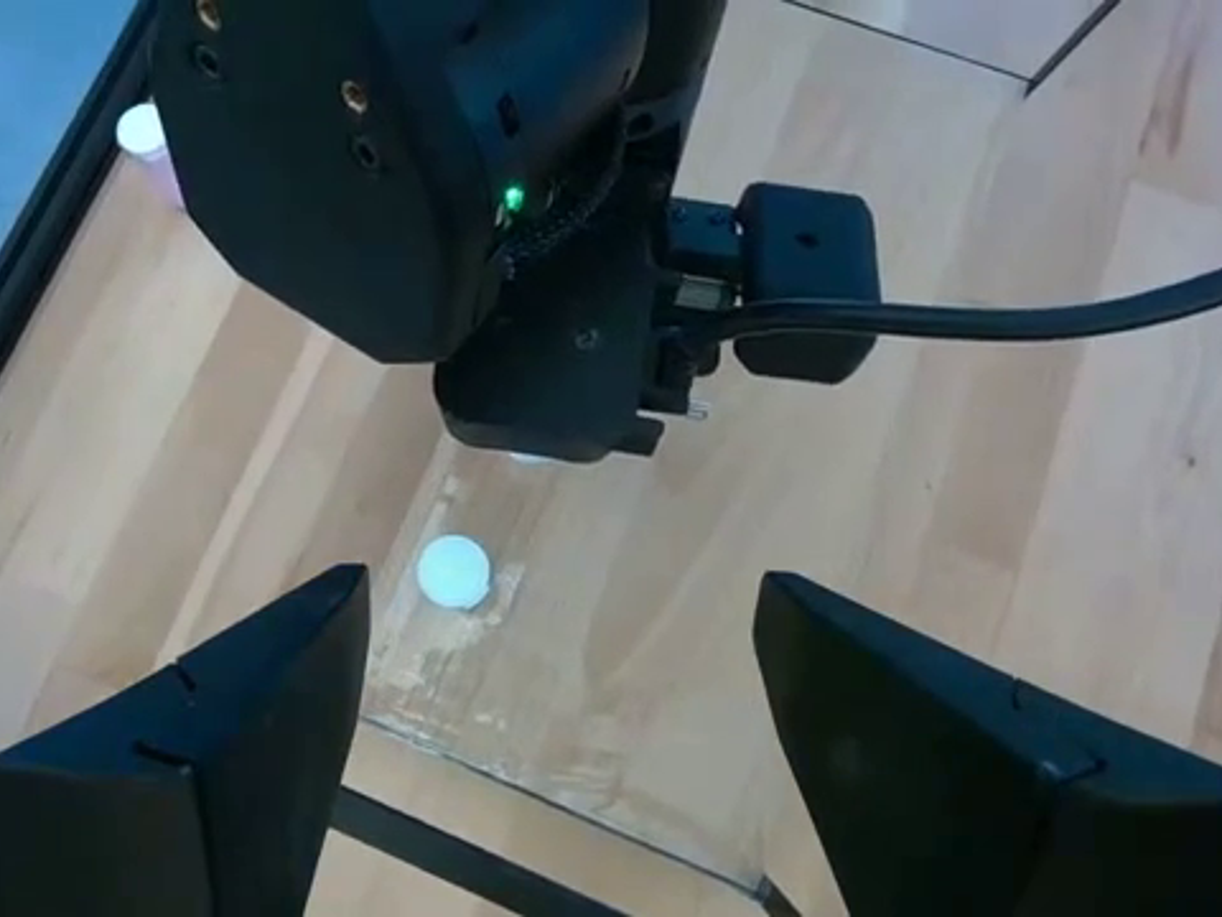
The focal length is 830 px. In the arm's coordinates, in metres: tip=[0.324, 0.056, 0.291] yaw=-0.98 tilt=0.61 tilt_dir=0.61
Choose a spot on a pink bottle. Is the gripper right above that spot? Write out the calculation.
Pink bottle: at (141, 138)
Going straight down, the gripper lands at: (527, 663)
Error right in the picture ≈ -0.185 m
Error up in the picture ≈ 0.246 m
Picture right, in the arm's axes = (cos(yaw), sin(yaw)) = (cos(-0.98), sin(-0.98)) = (0.557, -0.830)
Picture up, in the arm's axes = (-sin(yaw), cos(yaw)) = (0.830, 0.557)
Move = error right · picture right + error up · picture up = -0.185 · (0.557, -0.830) + 0.246 · (0.830, 0.557) = (0.101, 0.291) m
Target = tip + move = (0.324, 0.056) + (0.101, 0.291) = (0.425, 0.347) m
Length of the move = √(0.101² + 0.291²) = 0.308 m
Lined up (within 0.02 m)? 0.308 ≥ 0.02, so no
